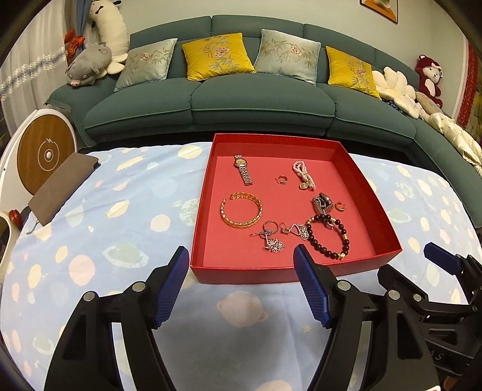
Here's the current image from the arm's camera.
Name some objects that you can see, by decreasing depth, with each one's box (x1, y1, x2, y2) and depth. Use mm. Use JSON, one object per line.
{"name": "yellow pillow", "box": [326, 46, 381, 99], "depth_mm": 886}
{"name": "light green pillow", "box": [254, 29, 321, 85], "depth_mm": 886}
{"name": "yellow pillow", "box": [182, 33, 256, 81], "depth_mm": 875}
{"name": "light green pillow", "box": [114, 38, 177, 91], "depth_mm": 847}
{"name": "green sofa", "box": [46, 15, 482, 229], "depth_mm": 752}
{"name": "wristwatch", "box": [234, 155, 252, 186], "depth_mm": 318}
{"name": "red box", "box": [191, 134, 402, 284], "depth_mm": 316}
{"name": "gold bangle", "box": [220, 192, 262, 229], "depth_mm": 273}
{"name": "gold ring", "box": [335, 202, 346, 212], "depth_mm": 268}
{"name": "wristwatch", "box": [312, 193, 333, 215], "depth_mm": 257}
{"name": "silver earring", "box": [280, 223, 309, 240], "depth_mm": 235}
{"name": "dark beaded bracelet", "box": [305, 214, 350, 260], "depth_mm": 235}

